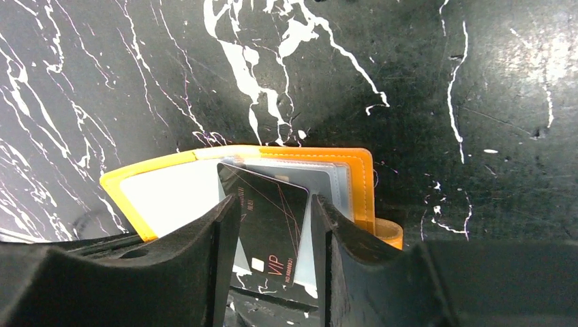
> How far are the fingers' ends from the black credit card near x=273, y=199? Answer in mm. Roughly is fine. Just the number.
15
